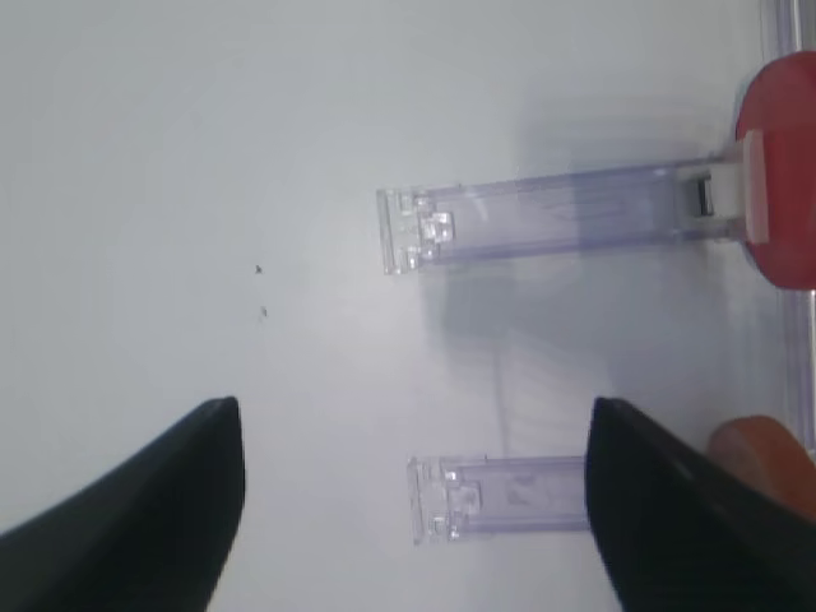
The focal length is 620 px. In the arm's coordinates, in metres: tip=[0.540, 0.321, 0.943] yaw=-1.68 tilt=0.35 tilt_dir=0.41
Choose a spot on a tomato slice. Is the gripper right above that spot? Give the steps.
Tomato slice: pixel (784, 166)
Spot straight below the gripper: (472, 312)
Error right in the picture: about 0.106 m
Error up in the picture: about 0.057 m
Picture right, in the arm's axes = (cos(yaw), sin(yaw)) = (cos(-1.68), sin(-1.68)) = (-0.109, -0.994)
Picture up, in the arm's axes = (-sin(yaw), cos(yaw)) = (0.994, -0.109)
Move = error right * picture right + error up * picture up = 0.106 * (-0.109, -0.994) + 0.057 * (0.994, -0.109) = (0.045, -0.112) m
Target = tip + move = (0.540, 0.321) + (0.045, -0.112) = (0.585, 0.209) m
Distance to move = sqrt(0.045^2 + (-0.112)^2) = 0.121 m
Lined up (within 0.02 m)? 0.121 >= 0.02, so no
